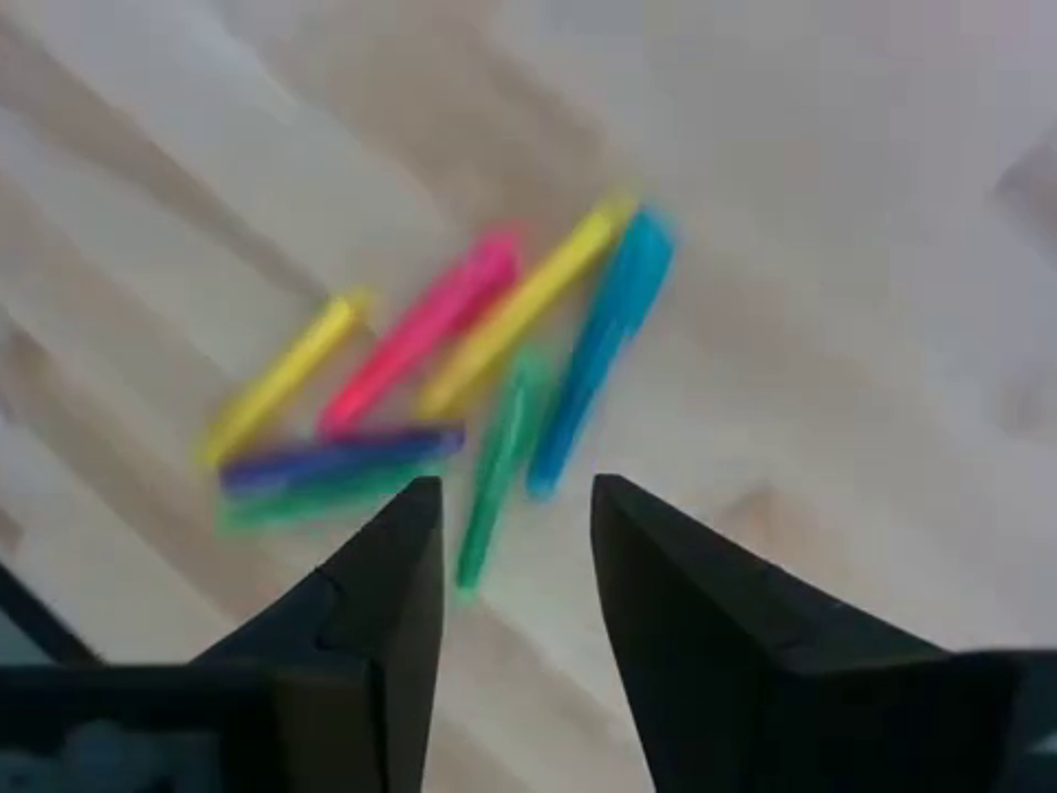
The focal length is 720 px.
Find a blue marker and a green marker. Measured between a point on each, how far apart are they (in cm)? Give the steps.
Blue marker: at (635, 276), depth ≈ 19.3 cm
Green marker: at (518, 415), depth ≈ 21.1 cm
Offset in the image plane ≈ 4.8 cm
Depth offset = 21.1 - 19.3 = 1.8 cm
Distance = √(offset in the image plane² + depth offset²) = √(4.8² + 1.8²) = 5.1 cm
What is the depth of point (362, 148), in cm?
21.3
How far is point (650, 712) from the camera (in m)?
0.090
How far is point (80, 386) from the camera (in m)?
0.264
